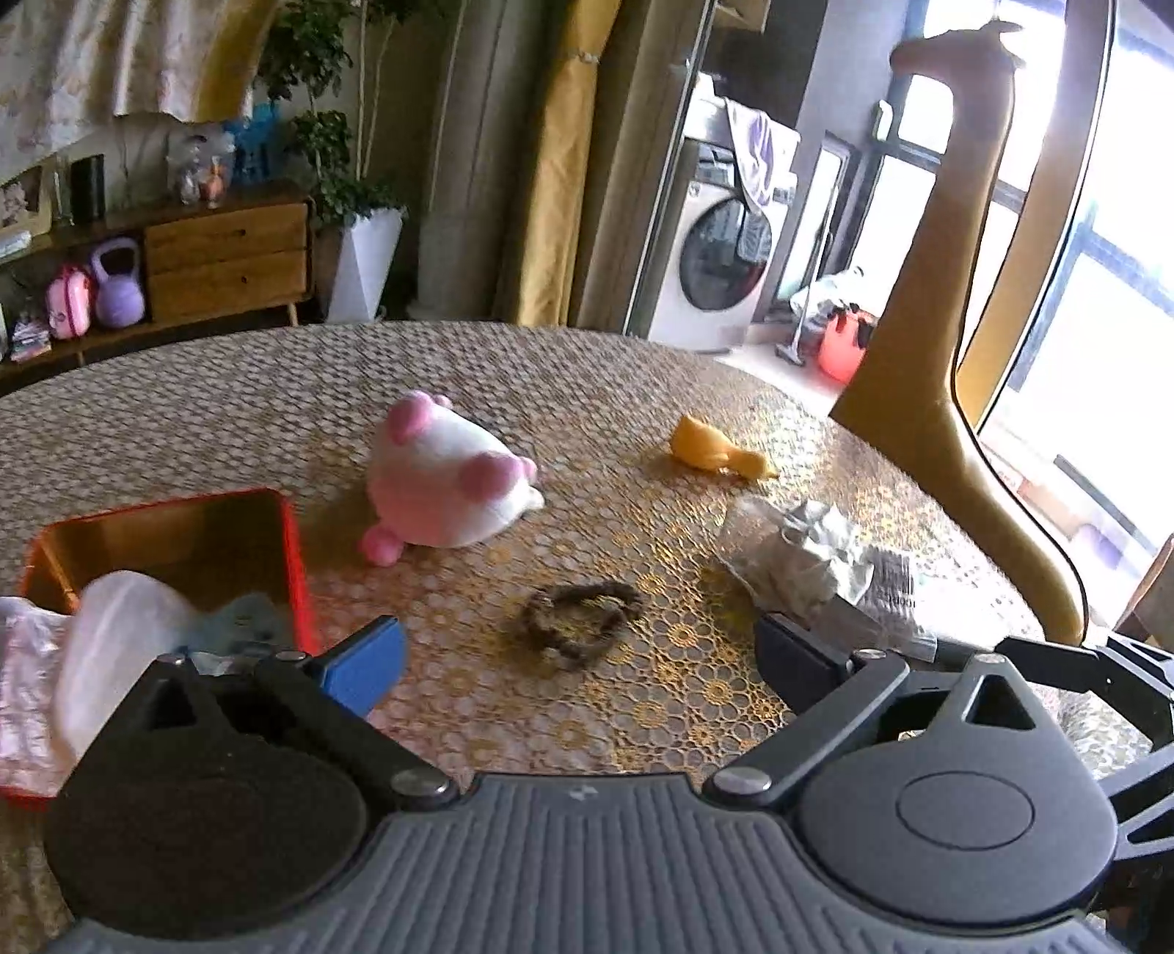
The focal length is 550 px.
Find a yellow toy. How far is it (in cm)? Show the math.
Pixel: (712, 448)
Edge pixels: (672, 432), (763, 480)
Apparent size = sqrt((763 - 672)^2 + (480 - 432)^2) = 103 px
Real size: about 9.7 cm
Depth = focal length * real size / apparent size = 550 * 9.7 / 103 = 51.8 cm
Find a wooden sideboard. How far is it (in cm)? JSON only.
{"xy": [221, 257], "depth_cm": 119.2}
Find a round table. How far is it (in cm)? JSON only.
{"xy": [221, 419], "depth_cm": 42.2}
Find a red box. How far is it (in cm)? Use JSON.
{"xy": [292, 561], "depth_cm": 25.2}
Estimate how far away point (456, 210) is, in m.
1.517
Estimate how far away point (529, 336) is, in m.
0.667
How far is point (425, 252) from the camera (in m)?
1.640
